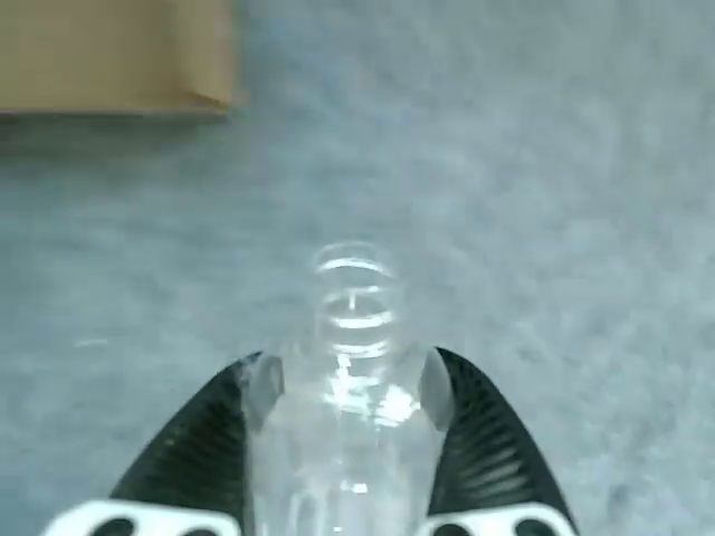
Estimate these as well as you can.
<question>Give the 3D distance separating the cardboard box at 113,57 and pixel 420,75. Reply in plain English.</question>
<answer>Somewhere around 11.0 cm.</answer>
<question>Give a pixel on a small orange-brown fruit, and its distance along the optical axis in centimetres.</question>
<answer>I'd need a view that shows the small orange-brown fruit, and this one doesn't.</answer>
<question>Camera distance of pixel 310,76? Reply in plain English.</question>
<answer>It's roughly 18.6 cm from the lens.</answer>
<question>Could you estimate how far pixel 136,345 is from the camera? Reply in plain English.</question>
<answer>Approximately 20.7 cm.</answer>
